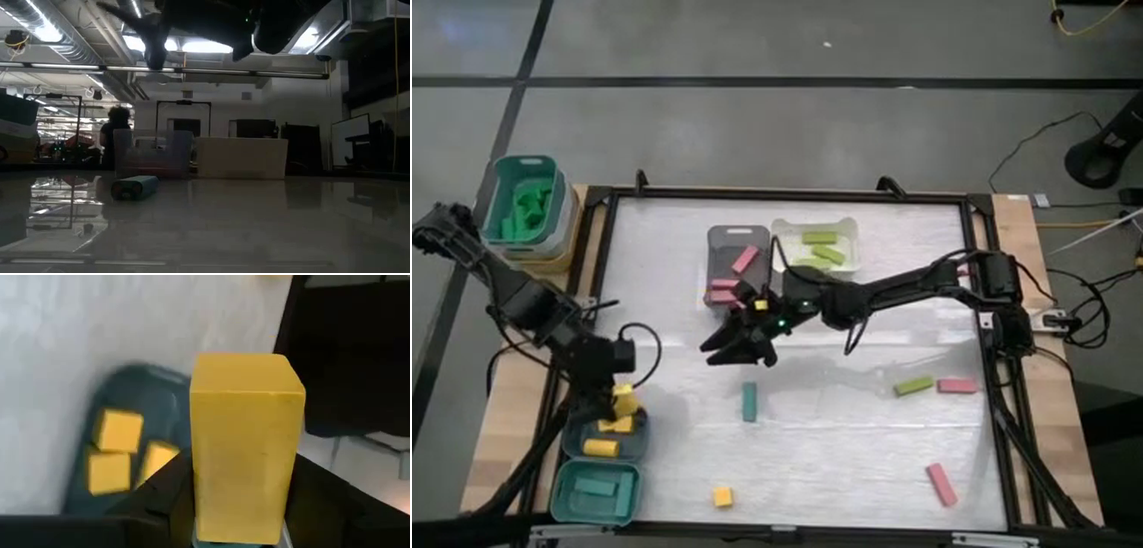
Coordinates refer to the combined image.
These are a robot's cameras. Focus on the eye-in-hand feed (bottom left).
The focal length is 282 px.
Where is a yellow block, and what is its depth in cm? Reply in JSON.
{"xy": [245, 447], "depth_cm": 8.2}
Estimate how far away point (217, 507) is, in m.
0.09
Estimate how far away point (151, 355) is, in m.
0.25
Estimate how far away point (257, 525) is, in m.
0.10
